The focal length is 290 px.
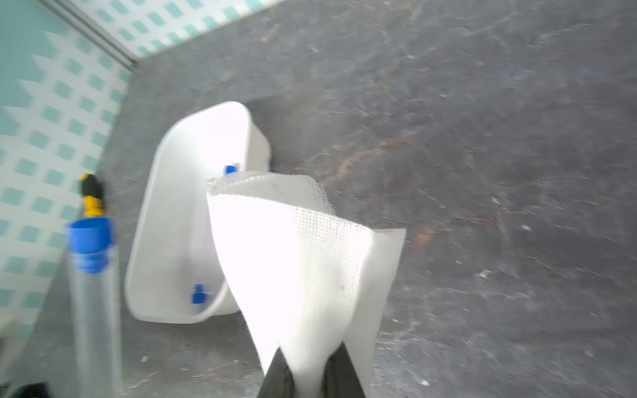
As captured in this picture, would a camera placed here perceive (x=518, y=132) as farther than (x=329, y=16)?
No

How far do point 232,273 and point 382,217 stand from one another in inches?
8.31

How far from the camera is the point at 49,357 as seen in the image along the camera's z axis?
0.46 meters

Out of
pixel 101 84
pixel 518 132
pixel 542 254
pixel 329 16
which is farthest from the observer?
pixel 101 84

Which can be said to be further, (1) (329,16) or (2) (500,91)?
(1) (329,16)

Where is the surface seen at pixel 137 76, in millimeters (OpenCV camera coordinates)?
(-440, -276, 674)

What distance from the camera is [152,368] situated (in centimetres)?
35.4

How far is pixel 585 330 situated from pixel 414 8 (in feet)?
1.16

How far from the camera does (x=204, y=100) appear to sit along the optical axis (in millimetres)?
505

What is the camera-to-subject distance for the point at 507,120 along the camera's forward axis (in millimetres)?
274

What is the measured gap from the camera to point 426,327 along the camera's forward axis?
0.799 feet

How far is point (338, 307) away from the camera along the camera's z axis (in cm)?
8.0

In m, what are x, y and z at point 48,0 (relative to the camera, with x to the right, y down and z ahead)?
(-0.580, -0.397, 0.592)

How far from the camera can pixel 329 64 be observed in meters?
0.40

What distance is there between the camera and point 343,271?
8.3 centimetres

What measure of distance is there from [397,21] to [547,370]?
1.208 ft

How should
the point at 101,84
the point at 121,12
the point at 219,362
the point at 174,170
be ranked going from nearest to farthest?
the point at 219,362 < the point at 174,170 < the point at 121,12 < the point at 101,84

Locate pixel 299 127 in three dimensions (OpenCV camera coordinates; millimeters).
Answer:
(-26, -89, 383)

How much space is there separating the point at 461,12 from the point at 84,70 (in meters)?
0.81

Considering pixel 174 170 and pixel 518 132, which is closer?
pixel 518 132

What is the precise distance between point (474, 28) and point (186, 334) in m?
0.47

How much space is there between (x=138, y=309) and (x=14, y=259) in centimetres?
48.2

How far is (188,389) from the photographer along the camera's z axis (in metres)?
0.32
